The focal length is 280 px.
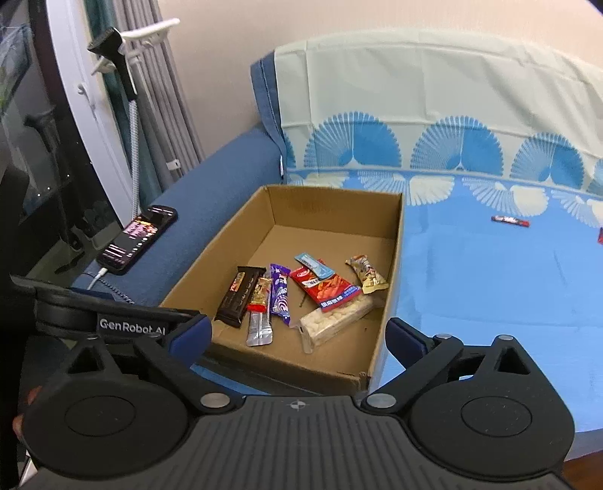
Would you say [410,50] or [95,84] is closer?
[410,50]

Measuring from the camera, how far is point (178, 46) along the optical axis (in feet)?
2.69

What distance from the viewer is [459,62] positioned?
506 mm

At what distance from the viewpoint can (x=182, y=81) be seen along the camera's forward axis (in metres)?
0.93

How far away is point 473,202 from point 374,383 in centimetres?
54.6

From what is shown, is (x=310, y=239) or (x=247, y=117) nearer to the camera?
(x=310, y=239)

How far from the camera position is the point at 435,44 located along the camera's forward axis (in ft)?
1.66

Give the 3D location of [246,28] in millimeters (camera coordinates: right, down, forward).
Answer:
(-179, -763, 722)

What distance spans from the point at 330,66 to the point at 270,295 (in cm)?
60.3

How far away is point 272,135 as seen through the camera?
0.76 meters

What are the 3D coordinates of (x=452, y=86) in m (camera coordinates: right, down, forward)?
(0.390, -0.424, 0.548)

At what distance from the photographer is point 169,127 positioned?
0.92m

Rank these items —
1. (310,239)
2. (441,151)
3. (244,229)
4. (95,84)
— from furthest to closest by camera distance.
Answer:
(95,84)
(441,151)
(310,239)
(244,229)

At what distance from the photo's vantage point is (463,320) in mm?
385

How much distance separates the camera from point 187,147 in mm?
1027

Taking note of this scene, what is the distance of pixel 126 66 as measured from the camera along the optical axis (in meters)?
0.58

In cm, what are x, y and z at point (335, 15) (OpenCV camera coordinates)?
(11.1, -71.5, 62.2)

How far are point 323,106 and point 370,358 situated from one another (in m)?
0.63

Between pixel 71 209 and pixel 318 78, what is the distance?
132.1 centimetres

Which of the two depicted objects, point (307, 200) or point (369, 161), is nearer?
point (307, 200)

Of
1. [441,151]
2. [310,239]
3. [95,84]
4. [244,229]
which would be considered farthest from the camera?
[95,84]

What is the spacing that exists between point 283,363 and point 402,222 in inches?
10.52

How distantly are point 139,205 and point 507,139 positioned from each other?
1.22 metres
